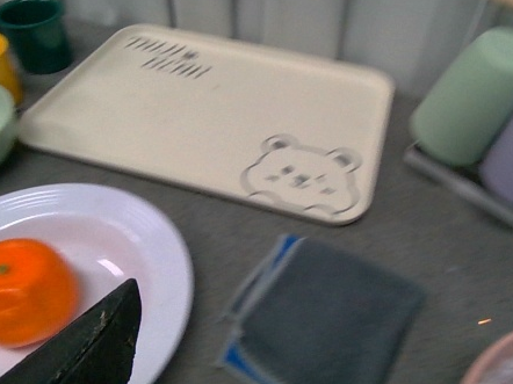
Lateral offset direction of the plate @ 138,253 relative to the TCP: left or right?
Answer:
left
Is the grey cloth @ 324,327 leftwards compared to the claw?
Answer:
No.
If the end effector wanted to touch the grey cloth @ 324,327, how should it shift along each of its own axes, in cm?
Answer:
You'd move 2.2 cm right, 19.4 cm down and 17.1 cm forward.
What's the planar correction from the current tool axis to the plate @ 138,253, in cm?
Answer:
To line the gripper up with the plate @ 138,253 in its own frame, it should move 12.9 cm left and 17.0 cm down.
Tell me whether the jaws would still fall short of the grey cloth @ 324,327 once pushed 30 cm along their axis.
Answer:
No.
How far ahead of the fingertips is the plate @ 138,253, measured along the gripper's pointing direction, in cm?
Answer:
22.8 cm more.
